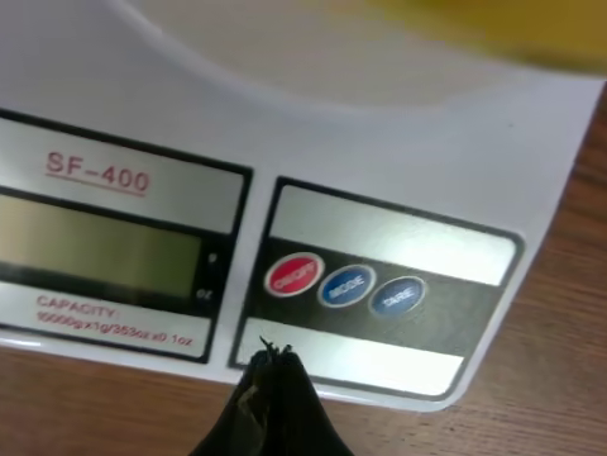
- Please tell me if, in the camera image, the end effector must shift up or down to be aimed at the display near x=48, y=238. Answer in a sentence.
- It has to go up to point at the display near x=48, y=238.
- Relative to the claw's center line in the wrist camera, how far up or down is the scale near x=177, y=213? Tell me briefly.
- 0.032 m up in the wrist view.
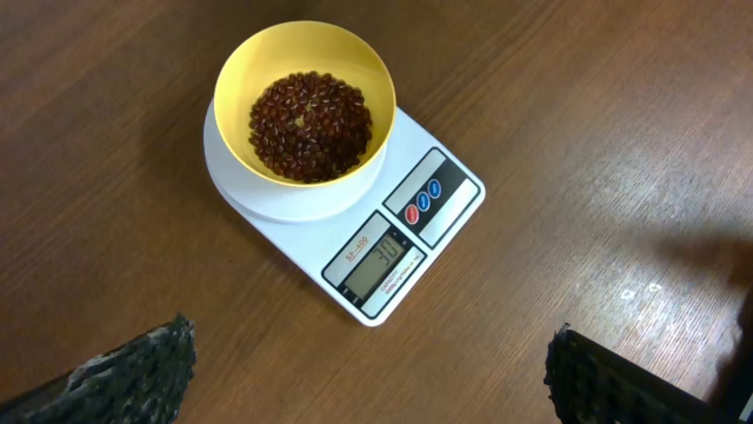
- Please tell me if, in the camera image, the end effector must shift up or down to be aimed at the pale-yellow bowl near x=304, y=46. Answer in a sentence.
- It has to go up to point at the pale-yellow bowl.
